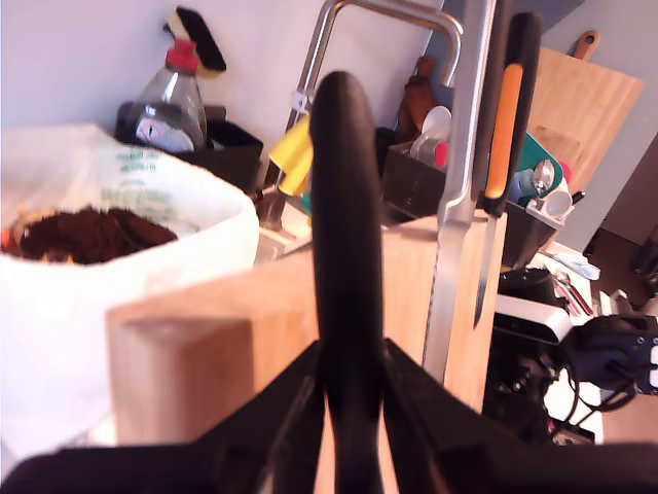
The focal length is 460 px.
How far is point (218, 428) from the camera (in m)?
0.085
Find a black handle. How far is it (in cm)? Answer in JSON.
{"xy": [345, 195], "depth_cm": 9.6}
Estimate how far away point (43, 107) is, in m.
0.444
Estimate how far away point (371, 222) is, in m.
0.099
